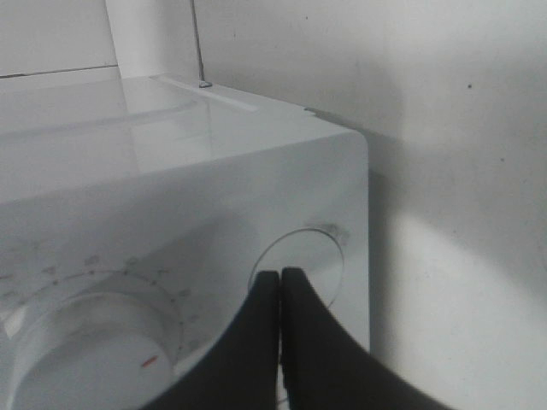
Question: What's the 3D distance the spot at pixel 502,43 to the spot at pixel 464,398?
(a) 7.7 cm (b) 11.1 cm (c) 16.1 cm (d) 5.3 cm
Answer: (b) 11.1 cm

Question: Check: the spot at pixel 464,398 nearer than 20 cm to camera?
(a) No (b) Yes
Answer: (b) Yes

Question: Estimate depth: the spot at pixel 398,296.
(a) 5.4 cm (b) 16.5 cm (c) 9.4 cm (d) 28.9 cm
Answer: (b) 16.5 cm

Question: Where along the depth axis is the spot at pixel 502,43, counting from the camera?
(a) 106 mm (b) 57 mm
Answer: (a) 106 mm

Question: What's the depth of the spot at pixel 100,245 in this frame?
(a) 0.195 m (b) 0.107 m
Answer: (b) 0.107 m

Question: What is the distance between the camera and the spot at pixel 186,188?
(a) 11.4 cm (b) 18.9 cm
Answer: (a) 11.4 cm

